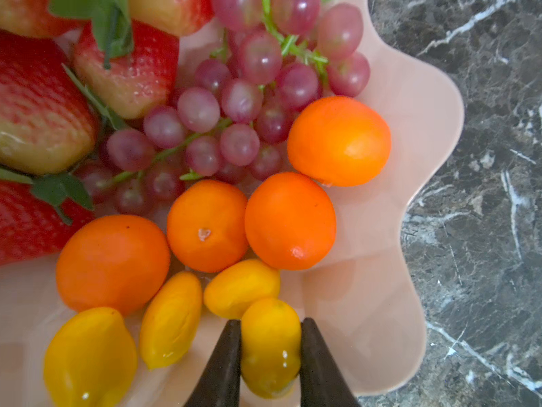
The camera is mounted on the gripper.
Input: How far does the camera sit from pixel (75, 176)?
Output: 99 millimetres or so.
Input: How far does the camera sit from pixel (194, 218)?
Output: 103 millimetres or so.
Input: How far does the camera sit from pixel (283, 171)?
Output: 116 millimetres or so.
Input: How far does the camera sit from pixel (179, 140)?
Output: 105 millimetres or so.
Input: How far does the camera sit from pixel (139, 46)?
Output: 94 millimetres or so.
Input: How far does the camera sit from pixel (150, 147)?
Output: 104 millimetres or so.
